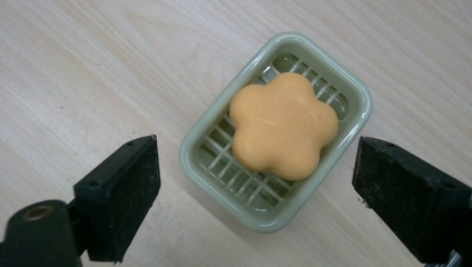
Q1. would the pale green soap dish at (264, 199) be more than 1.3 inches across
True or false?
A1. True

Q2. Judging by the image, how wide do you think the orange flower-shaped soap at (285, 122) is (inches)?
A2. Roughly 2.2 inches.

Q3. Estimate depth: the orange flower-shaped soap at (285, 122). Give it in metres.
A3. Maybe 0.135 metres.

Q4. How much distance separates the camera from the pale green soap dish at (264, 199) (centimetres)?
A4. Close to 16.2 centimetres.

